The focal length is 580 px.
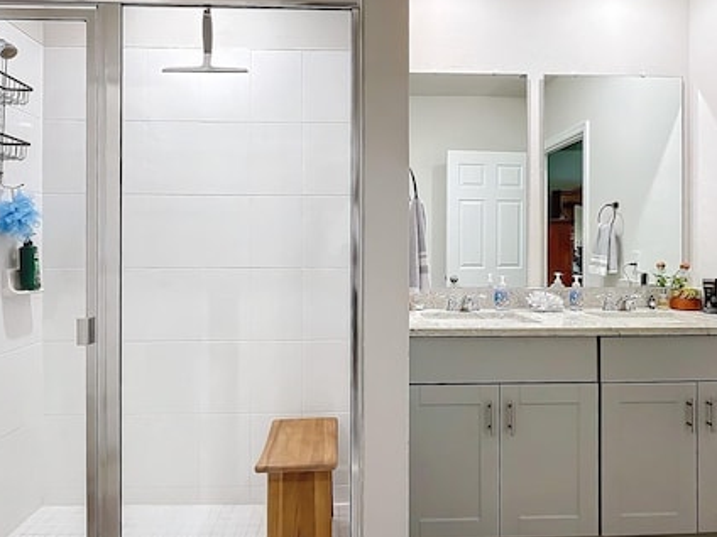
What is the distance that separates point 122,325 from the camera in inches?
67.7

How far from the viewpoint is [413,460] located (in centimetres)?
222

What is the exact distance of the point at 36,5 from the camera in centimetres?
164

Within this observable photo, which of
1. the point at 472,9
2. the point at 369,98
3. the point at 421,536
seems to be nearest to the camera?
the point at 369,98

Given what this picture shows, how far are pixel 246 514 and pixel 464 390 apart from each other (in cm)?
90

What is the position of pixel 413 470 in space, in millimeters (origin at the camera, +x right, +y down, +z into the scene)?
(207, 759, 2216)

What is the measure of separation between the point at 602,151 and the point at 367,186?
1706 millimetres

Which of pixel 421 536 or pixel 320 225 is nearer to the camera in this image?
pixel 320 225

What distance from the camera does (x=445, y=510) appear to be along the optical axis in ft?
7.29

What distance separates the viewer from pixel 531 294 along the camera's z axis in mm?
2813

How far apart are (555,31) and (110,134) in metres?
2.15

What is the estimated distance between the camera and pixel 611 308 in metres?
2.82

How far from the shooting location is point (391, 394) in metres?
1.65

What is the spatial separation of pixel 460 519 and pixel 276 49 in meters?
1.80

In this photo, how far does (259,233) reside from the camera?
5.92 feet

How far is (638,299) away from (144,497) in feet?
7.73

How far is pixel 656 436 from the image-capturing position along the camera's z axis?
7.42ft

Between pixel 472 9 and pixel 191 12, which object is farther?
pixel 472 9

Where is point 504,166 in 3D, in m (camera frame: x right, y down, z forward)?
(0.71, -0.50, 2.80)

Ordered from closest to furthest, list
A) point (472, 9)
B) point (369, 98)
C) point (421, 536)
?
point (369, 98) < point (421, 536) < point (472, 9)

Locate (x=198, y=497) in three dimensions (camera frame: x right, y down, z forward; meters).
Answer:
(-0.49, 0.70, 1.80)

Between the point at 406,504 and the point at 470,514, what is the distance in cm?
68
